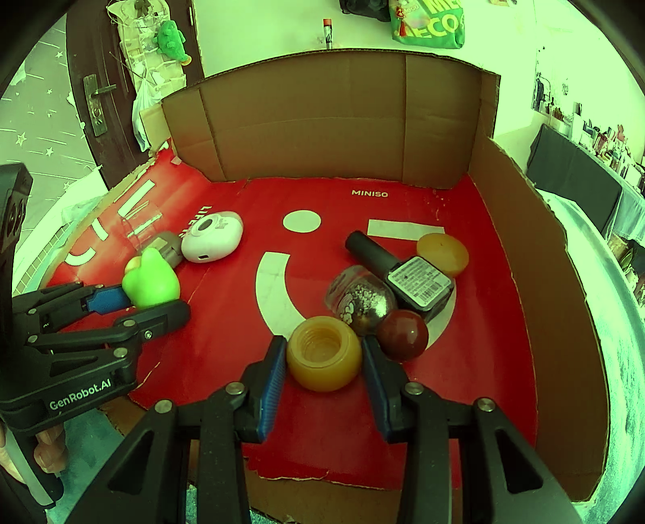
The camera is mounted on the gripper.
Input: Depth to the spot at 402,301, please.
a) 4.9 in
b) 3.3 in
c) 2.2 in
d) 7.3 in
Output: a
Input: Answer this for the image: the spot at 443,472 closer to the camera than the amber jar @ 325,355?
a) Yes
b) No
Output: a
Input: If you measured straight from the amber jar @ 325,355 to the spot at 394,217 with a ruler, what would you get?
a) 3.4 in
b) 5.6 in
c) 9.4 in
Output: b
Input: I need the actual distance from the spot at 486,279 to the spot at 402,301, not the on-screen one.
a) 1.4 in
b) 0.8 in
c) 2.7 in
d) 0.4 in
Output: c
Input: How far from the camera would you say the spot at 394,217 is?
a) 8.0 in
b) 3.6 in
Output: a
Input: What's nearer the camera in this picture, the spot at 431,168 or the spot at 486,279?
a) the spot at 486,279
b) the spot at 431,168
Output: a
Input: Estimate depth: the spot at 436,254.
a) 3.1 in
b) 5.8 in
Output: b
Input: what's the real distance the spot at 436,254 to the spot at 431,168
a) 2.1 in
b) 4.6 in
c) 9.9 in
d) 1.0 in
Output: b
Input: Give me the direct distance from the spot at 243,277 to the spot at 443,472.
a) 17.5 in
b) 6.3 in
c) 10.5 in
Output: b
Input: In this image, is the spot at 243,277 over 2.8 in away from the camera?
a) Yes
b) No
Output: a
